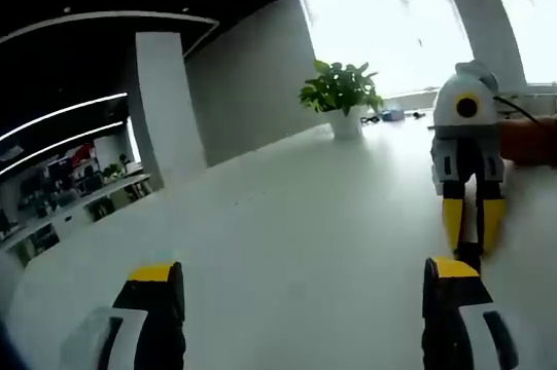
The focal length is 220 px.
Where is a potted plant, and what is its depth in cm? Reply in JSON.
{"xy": [340, 91], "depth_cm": 84.0}
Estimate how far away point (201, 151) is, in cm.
261.3
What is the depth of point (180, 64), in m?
2.313
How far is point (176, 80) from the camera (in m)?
2.287
